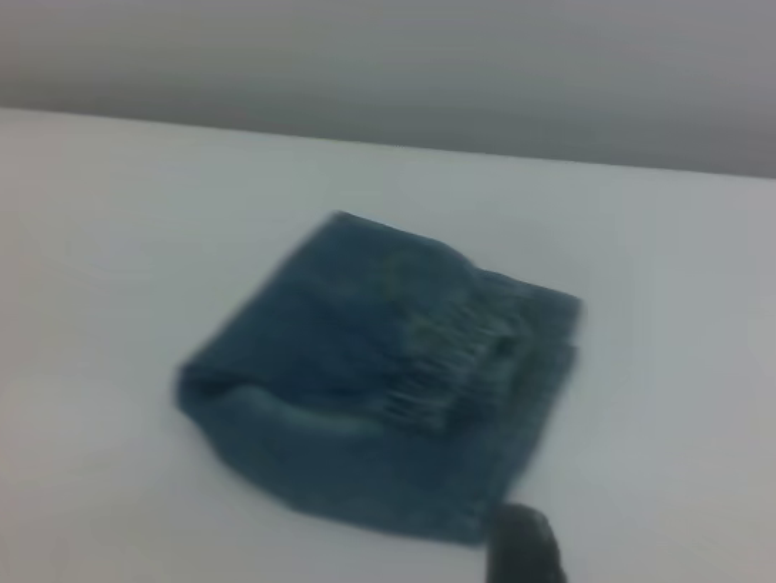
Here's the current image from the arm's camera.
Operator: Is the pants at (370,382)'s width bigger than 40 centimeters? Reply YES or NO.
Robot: NO
